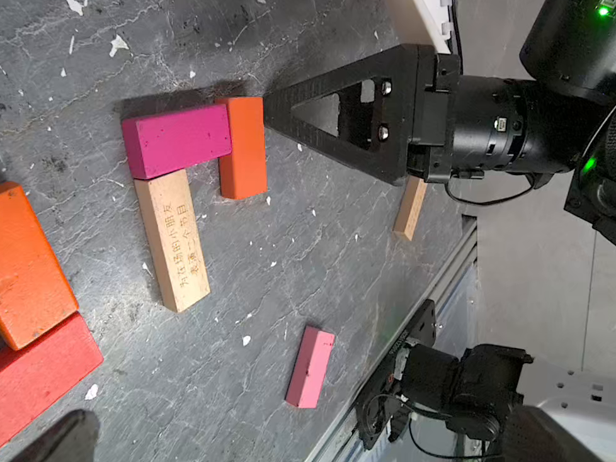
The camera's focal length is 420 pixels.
The estimated depth of the magenta brick seen at (177, 141) from the camera is 224 mm.
The estimated depth of the light pink brick seen at (315, 348) from the camera is 352 mm.
Lengthwise, the magenta brick seen at (177, 141) comes in at around 60 mm.
